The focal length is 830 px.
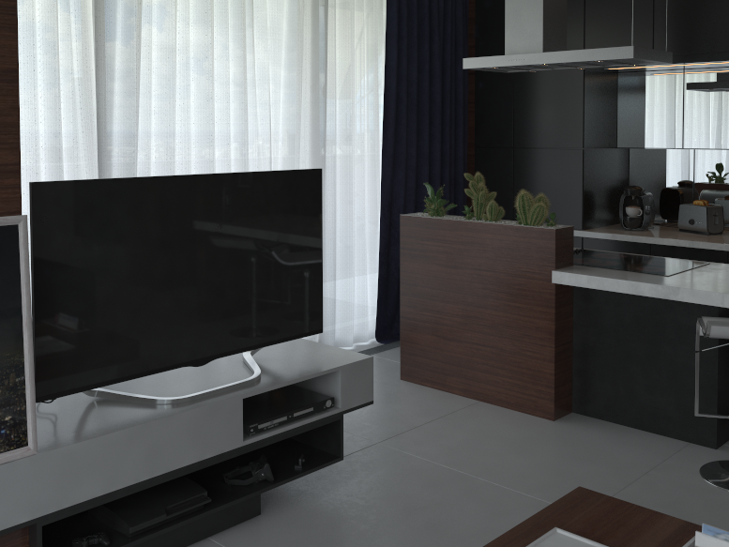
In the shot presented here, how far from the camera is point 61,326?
9.08ft

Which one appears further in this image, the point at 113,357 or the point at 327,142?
the point at 327,142

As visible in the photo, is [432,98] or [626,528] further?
[432,98]

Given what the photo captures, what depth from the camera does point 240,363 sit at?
3.47 meters

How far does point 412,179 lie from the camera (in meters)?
5.81

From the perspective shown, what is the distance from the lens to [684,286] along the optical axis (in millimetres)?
3645

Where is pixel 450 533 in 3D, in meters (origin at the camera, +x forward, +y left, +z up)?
(3.12, -0.31, -0.93)

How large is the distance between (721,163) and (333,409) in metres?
3.59

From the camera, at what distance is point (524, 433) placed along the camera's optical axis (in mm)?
4065

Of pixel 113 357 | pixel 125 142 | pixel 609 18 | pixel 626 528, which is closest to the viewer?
pixel 626 528

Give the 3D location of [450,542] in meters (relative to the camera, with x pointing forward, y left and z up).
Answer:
(3.05, -0.31, -0.94)

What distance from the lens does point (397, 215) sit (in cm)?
577

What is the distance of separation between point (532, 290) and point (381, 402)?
1020mm

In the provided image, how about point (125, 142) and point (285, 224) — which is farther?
point (125, 142)

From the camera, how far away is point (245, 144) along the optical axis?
4.77m

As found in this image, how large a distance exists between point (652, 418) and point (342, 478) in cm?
154

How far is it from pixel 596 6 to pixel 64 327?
4094 millimetres

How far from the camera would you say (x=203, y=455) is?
299 cm

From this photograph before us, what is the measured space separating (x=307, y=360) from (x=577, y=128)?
2995 mm

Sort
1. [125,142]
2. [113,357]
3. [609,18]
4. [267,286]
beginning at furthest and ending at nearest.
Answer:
1. [609,18]
2. [125,142]
3. [267,286]
4. [113,357]

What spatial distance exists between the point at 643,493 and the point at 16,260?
2.50 meters

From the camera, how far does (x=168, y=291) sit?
3.03 meters

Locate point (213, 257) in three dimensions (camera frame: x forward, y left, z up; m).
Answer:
(3.15, 0.57, 0.06)
